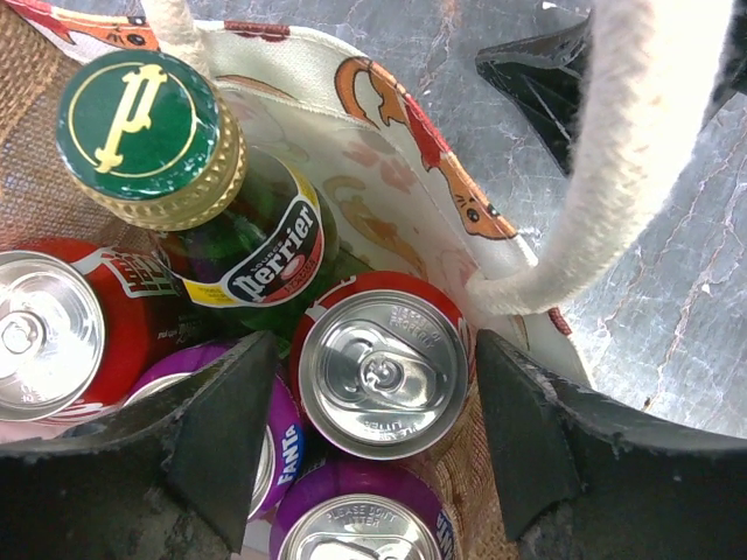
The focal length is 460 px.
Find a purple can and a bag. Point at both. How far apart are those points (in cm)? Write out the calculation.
Purple can: at (354, 508), depth ~ 14.6 cm
Bag: at (320, 105), depth ~ 13.4 cm
Gap across the image ~ 12.5 cm
Depth gap = 14.6 - 13.4 = 1.2 cm
Total distance = sqrt(gap across the image**2 + depth gap**2) = sqrt(12.5**2 + 1.2**2) = 12.6 cm
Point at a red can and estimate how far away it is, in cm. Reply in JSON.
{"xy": [91, 314], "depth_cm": 14.3}
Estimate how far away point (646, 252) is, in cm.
25.8
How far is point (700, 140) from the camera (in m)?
0.259
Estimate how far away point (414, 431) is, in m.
0.144
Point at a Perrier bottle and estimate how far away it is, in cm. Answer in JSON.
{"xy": [152, 142], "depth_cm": 7.0}
